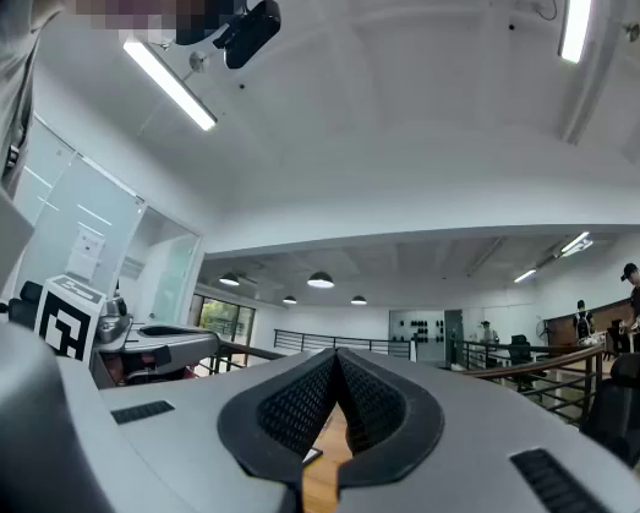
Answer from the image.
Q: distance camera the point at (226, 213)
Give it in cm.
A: It's roughly 294.3 cm from the lens.
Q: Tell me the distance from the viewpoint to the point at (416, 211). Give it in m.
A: I'd say 1.568 m.
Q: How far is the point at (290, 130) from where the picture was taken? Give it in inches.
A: The point at (290, 130) sits about 92.1 in away.
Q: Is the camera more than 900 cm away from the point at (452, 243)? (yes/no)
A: no
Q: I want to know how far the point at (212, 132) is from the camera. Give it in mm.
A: 2404 mm.
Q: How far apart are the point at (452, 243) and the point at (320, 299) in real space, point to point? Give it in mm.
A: I get 5495 mm.
